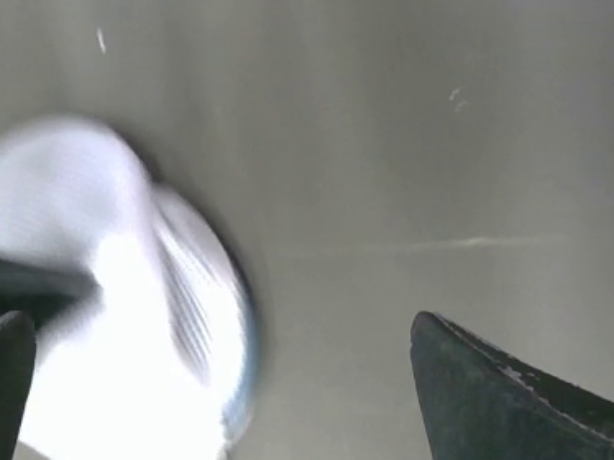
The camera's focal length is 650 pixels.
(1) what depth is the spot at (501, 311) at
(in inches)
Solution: 10.6 in
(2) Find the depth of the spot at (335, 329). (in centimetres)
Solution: 30.1 cm
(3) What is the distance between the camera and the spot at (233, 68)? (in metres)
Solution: 0.294 m
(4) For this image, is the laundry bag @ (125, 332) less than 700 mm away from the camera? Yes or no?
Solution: yes
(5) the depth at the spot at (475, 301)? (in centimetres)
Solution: 27.3 cm
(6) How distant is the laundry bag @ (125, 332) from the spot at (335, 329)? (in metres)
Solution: 0.099 m
